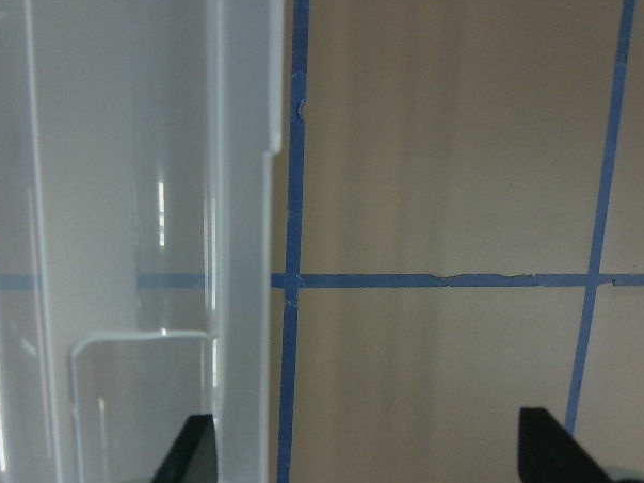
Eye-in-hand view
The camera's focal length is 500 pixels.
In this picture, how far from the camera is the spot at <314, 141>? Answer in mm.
About 325 mm
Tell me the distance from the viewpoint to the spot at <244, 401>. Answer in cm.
About 35 cm
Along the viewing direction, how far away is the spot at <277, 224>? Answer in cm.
About 33 cm
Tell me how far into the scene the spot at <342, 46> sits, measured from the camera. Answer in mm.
About 316 mm
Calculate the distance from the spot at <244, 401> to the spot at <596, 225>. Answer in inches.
About 12 in
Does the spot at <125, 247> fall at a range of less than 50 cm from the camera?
Yes
